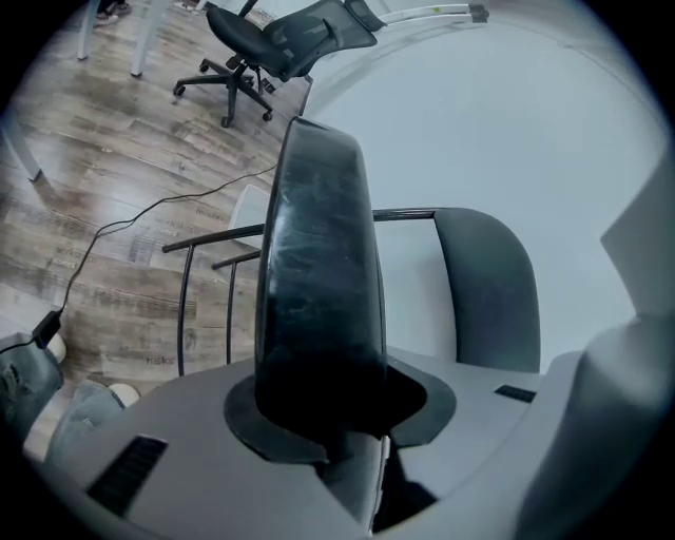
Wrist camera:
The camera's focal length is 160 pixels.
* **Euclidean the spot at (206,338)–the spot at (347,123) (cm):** 123.1
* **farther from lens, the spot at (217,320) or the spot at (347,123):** spot at (347,123)
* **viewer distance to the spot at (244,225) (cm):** 64.4
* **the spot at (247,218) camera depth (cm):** 65.5
